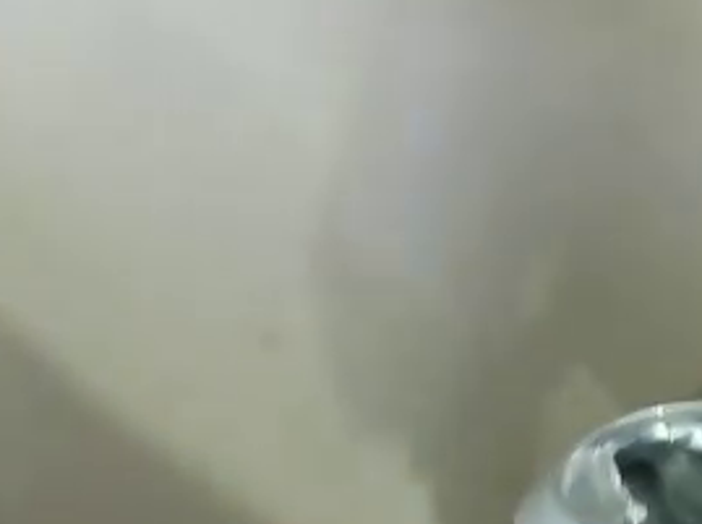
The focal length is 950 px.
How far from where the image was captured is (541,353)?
0.484ft

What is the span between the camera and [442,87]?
14.0 centimetres

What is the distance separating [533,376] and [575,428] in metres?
0.012

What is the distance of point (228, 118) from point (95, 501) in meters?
0.076

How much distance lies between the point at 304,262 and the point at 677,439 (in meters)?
0.064

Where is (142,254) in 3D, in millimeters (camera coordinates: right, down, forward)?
(-35, -2, 156)

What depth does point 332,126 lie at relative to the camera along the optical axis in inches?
5.68

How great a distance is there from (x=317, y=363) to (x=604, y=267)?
4.9cm

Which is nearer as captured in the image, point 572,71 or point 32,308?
point 572,71

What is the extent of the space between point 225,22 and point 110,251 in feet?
0.139

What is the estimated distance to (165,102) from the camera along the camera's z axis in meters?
0.148

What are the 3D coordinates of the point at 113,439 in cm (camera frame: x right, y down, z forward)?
(-4.4, 3.1, 16.6)

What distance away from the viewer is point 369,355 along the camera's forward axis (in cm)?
15.3

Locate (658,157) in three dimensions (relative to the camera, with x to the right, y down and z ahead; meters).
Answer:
(0.045, -0.016, 0.136)

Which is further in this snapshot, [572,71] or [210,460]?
[210,460]

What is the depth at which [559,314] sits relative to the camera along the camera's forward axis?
145mm

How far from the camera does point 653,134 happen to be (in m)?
0.135

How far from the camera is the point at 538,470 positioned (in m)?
0.153

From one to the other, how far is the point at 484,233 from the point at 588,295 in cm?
1.9

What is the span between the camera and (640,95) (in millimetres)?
134

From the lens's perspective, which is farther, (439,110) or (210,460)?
(210,460)
